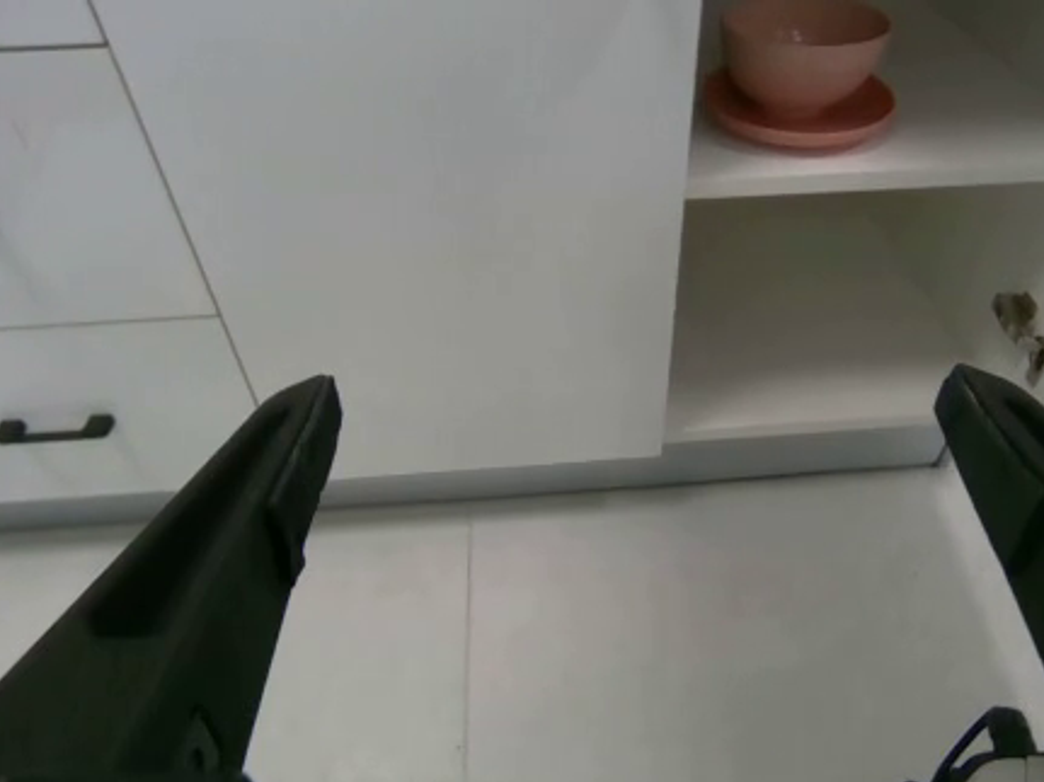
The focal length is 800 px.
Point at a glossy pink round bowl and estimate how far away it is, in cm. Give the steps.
Position in the image: (802, 47)
Opposite edges: (727, 59), (878, 59)
Size in the image = 878 - 727 = 151 px
Real size ~ 12.2 cm
Distance from the camera = focal length * real size / size in the image = 800 * 12.2 / 151 = 64.6 cm
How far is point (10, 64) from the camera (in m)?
0.516
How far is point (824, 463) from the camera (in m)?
0.920
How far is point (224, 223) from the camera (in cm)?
59.9
